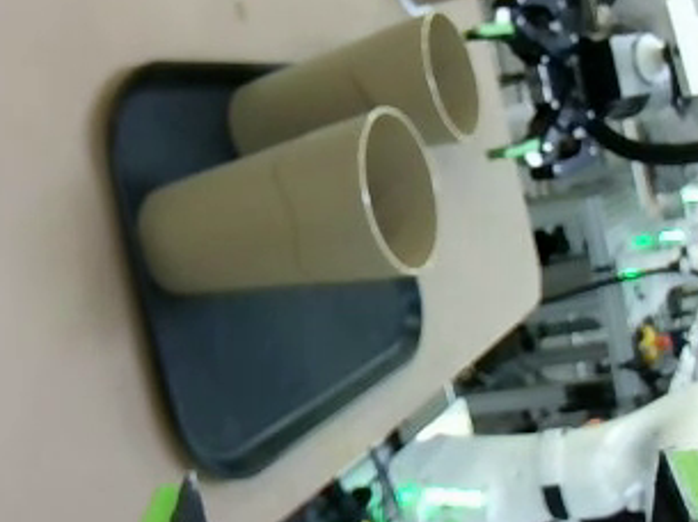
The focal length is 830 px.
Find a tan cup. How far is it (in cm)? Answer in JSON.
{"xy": [332, 204], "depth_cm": 39.1}
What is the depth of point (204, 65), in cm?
54.0
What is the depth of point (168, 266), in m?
0.460
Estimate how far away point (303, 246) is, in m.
0.408
